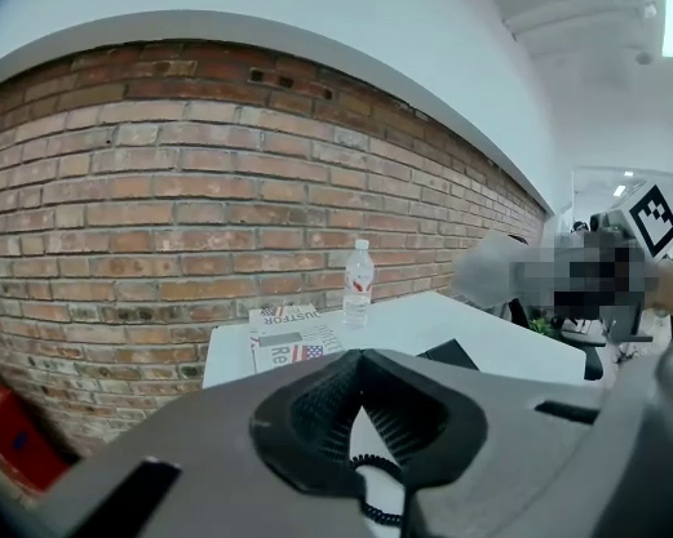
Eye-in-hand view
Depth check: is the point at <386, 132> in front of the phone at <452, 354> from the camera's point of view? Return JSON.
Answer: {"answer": false}
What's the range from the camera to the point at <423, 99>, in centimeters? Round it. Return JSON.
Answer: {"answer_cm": 44}
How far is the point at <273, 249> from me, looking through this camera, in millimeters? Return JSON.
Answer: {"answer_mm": 482}
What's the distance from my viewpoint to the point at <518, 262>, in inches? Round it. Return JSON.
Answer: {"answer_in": 7}
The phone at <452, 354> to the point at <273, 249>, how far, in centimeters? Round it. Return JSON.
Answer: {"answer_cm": 44}
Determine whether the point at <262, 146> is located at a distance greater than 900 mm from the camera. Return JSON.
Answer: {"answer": false}
